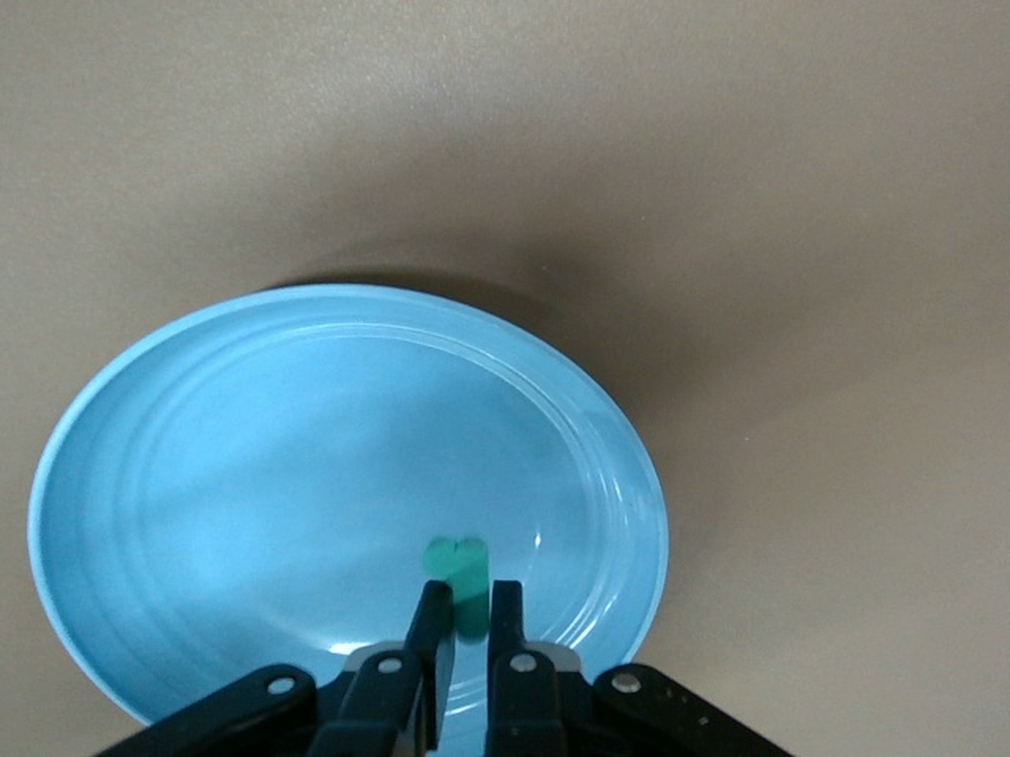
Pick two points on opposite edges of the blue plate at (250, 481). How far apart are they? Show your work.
True size: about 18.2 cm
Opposite edges: (30, 524), (647, 460)
Apparent size = sqrt((647 - 30)^2 + (524 - 460)^2) = 620 px
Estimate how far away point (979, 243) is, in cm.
19.7
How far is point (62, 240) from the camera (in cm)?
17.2
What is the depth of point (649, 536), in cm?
20.0
